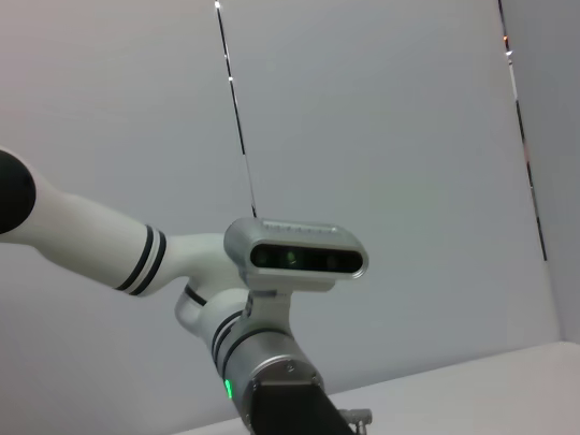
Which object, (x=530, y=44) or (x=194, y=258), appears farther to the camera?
(x=530, y=44)

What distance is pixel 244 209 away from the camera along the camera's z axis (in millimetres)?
886

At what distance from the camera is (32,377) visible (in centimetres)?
82.7

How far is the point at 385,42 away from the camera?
36.13 inches

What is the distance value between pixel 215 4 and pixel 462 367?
1.955 ft

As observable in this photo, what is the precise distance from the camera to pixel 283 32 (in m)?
0.896

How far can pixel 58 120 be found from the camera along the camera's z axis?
845mm

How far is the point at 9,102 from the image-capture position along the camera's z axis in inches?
32.88

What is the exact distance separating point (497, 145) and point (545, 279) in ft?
0.684

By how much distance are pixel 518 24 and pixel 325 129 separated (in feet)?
1.022

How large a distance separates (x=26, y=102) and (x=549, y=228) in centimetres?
73.0

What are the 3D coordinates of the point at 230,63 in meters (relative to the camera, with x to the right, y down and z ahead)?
(-0.081, -0.209, 0.885)

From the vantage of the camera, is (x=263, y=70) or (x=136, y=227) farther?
(x=263, y=70)

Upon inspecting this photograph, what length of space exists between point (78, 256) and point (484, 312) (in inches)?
24.66

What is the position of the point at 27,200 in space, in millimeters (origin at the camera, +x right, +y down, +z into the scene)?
(-184, -12, 466)

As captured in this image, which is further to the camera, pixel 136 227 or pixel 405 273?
pixel 405 273

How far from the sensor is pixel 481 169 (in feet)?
3.075

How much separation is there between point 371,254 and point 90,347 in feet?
1.279

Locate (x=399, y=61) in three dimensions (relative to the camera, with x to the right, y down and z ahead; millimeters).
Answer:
(155, -222, 920)

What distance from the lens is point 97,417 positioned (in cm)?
83.9

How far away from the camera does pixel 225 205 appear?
2.889ft
